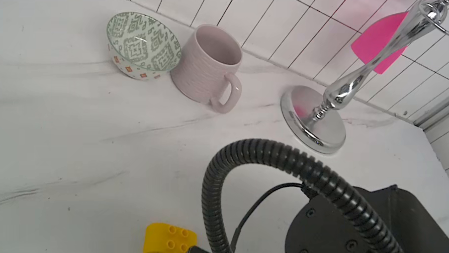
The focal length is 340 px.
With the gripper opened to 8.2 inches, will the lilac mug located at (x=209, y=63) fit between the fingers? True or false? True
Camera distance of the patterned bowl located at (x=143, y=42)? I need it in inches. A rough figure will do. Around 21 inches.
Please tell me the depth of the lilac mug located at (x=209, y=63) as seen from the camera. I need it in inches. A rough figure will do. Its depth is about 20 inches.
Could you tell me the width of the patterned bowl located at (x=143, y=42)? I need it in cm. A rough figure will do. Close to 11 centimeters.
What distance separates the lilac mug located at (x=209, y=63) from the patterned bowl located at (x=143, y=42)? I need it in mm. Approximately 113 millimeters.
